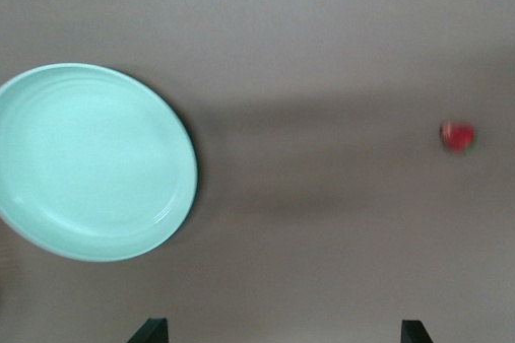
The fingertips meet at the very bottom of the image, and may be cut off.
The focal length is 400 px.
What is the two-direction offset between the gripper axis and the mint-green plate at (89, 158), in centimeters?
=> 21.2 cm left, 6.2 cm up.
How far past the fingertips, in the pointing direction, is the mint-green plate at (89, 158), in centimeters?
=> 23.4 cm.
